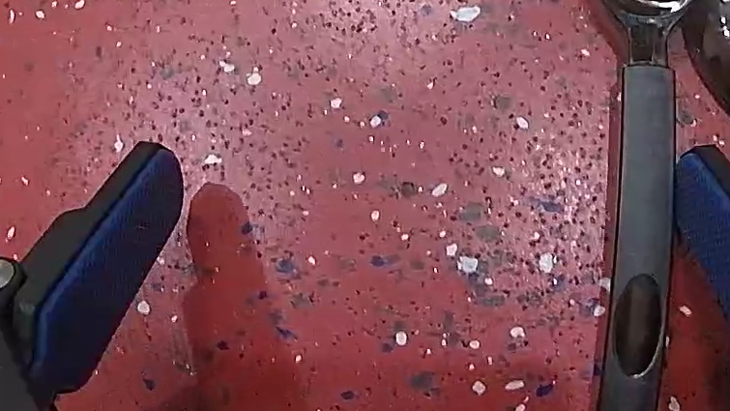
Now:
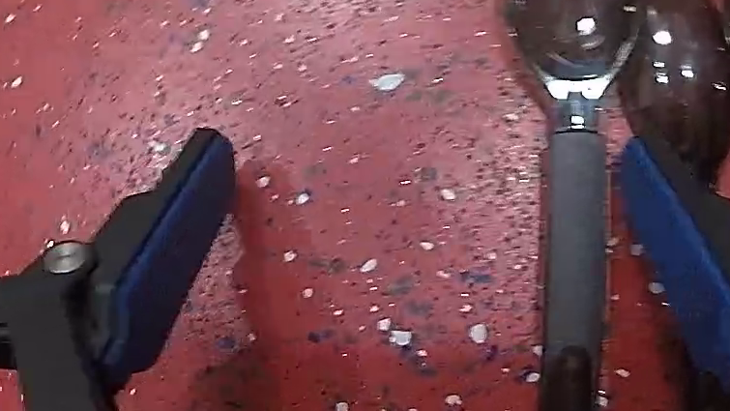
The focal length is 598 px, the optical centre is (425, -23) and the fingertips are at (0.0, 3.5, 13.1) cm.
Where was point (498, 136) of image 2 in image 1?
[570, 70]
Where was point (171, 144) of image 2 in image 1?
[239, 65]
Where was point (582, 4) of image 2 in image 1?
out of view
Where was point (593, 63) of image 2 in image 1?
[664, 0]
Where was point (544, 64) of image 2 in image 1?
[616, 2]
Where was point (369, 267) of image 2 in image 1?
[440, 191]
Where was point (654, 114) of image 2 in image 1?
[717, 63]
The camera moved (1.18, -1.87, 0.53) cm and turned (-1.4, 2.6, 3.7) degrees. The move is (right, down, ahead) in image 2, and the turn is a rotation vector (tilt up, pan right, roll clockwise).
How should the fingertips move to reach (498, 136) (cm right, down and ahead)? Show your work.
In image 1: (570, 70)
Lens distortion: small
Corrected for the turn = (570, 70) rotated by (1.4, -2.6, -3.7) degrees = (546, 46)
Parallax in y = 46 - 136 = -90 px
Pixels from centre = 46 - (-23) = 69 px
Depth = (focal length * move down - pixels from centre * move ahead) / parallax = (598 * (-1.87) - 69 * 0.53) / (-90) = (-1118.26 - 36.57) / (-90) = -1154.83 / (-90) = 12.8 cm
Right of the camera = (x - centre x) * depth / focal length = (498 - 425) * 12.8 / 598 = 1.6 cm
Down from the camera = (y - centre y) * depth / focal length = (136 - (-23)) * 12.8 / 598 = 3.4 cm
From the fingertips = (right, down, depth) - fingertips = (1.6, 3.4, 12.8) - (0.0, 3.5, 13.1) = (1.6, -0.1, -0.3) cm
Between the fingers? yes
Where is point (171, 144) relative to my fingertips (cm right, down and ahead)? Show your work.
In image 1: (239, 65)
Lens distortion: too large to triangulate
Depth ≈ 12.6 cm
Right of the camera ≈ -5.9 cm
Down from the camera ≈ 3.9 cm
From the fingertips = (right, down, depth) - fingertips = (-5.9, 3.9, 12.6) - (0.0, 3.5, 13.1) = (-5.9, 0.4, -0.5) cm
Between the fingers? no
